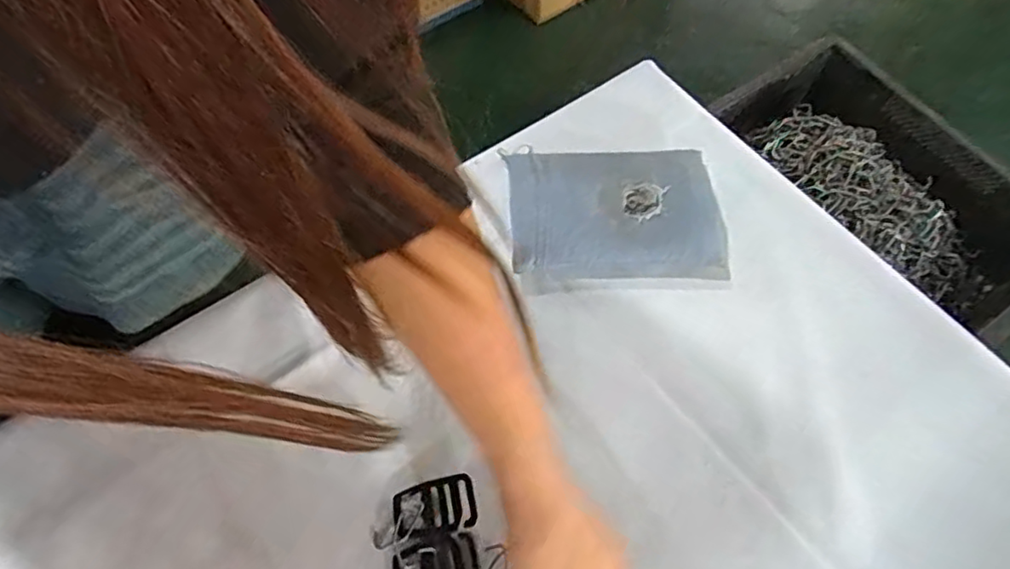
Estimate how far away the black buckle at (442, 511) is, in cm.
41.5
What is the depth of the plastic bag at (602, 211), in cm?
51.2
